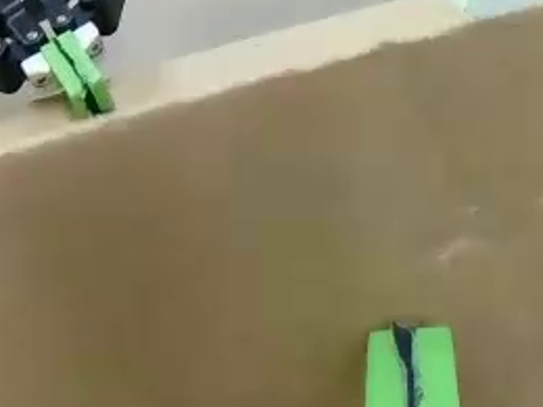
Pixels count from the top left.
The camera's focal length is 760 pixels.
What's the camera's distance to point (285, 312)? Answer in centimetres.
14.7

What's the camera's distance to point (335, 174)? Answer in centimetres.
13.2

What's the camera's distance to point (454, 276)? Answer in centimetres.
15.2

What's the camera's distance to point (299, 13)? Answer in centimetres.
60.1

What's the camera's distance to point (301, 199)? Answer in centimetres.
13.4

What's the camera's distance to point (316, 36)? Answer in centimetres.
36.9

Calculate the distance from point (454, 276) to point (316, 36). Answer in centimetres.
23.8

